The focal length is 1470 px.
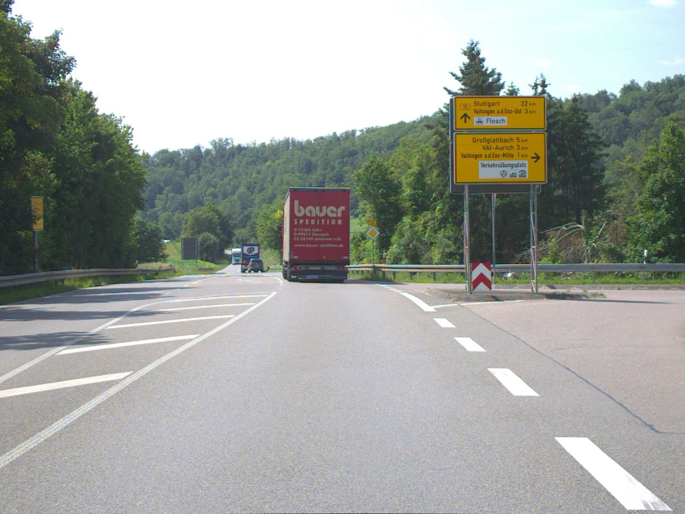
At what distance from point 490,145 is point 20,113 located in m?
17.9

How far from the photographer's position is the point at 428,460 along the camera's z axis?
1000 cm

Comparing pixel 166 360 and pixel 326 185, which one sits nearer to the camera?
pixel 166 360

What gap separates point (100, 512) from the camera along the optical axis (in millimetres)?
8016

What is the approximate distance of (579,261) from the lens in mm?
60270

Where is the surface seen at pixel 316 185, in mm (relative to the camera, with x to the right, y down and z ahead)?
(-1055, -2929, 60277)

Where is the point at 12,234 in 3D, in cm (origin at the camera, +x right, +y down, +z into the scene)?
(-1197, -83, 5320)

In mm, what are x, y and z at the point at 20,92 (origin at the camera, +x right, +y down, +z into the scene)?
(-10087, -5107, 45918)

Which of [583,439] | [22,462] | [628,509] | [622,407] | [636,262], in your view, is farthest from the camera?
[636,262]

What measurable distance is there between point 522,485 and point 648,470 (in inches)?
43.3

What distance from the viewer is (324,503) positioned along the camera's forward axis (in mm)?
8383

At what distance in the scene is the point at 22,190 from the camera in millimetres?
53740

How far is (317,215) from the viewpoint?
198 feet

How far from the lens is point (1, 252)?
4591 cm

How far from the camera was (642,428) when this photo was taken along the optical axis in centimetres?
1178

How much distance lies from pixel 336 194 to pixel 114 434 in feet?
162

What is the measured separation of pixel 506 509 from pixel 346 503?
2.99 ft

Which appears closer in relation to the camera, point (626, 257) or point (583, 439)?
point (583, 439)

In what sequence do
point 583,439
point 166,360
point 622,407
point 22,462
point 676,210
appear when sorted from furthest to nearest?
1. point 676,210
2. point 166,360
3. point 622,407
4. point 583,439
5. point 22,462

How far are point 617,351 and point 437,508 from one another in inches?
508

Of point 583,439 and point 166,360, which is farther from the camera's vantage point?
point 166,360

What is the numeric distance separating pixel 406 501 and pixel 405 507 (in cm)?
14

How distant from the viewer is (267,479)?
9.16m
